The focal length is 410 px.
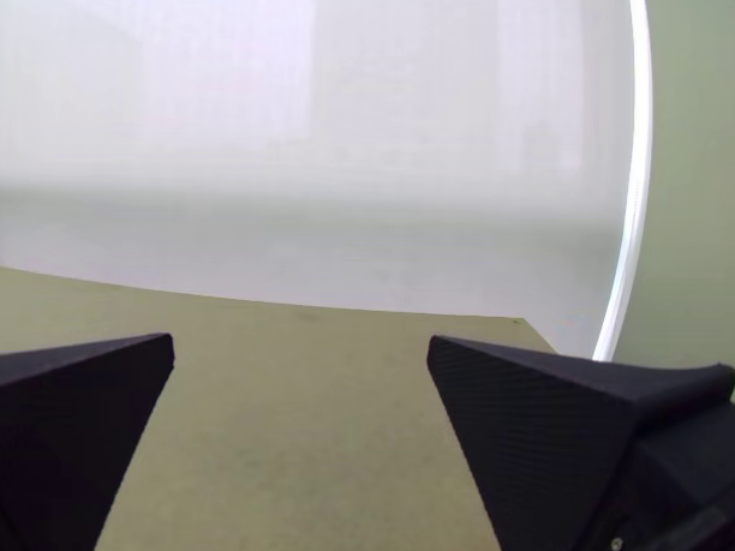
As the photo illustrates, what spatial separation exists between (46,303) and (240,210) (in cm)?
33.1

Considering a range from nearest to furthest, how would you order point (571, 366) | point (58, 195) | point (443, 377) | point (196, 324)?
point (571, 366)
point (443, 377)
point (196, 324)
point (58, 195)

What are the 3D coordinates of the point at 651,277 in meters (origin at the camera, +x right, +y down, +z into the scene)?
(0.560, 0.018, 0.667)

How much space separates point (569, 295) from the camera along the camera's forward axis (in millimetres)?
698

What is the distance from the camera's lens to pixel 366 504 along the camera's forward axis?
23.7 centimetres

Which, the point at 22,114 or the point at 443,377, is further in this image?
the point at 22,114

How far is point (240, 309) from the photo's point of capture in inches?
20.90

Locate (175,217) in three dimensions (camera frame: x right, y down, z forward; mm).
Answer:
(-307, -91, 610)

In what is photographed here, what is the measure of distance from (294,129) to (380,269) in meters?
0.26

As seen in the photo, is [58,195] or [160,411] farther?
[58,195]

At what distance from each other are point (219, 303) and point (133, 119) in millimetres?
339

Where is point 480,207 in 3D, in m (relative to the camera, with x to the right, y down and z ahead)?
(0.183, -0.106, 0.638)

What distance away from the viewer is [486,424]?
8.4 centimetres

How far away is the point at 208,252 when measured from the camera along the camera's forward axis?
630mm

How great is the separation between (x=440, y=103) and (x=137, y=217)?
524mm

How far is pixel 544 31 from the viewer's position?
0.56 meters

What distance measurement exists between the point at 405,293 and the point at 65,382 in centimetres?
62.7

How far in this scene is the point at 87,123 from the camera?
54.8 centimetres

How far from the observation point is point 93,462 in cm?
6.2

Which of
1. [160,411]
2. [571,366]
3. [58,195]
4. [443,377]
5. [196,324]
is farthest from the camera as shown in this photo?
[58,195]

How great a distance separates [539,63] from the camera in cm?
57.1

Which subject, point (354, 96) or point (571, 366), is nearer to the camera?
point (571, 366)

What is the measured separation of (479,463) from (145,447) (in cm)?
25.7
